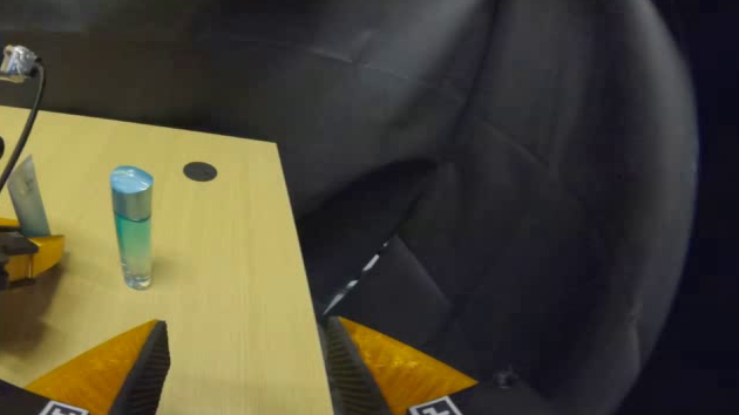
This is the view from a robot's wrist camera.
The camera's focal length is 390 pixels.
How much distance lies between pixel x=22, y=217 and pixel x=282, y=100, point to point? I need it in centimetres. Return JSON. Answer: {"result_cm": 55.5}
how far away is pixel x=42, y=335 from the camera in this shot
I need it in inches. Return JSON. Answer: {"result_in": 10.0}
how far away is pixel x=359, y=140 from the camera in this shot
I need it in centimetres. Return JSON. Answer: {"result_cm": 85.1}
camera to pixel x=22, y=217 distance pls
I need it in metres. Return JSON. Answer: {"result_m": 0.277}
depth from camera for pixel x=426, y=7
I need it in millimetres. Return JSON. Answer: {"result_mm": 701}
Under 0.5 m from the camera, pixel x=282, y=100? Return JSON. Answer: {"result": false}
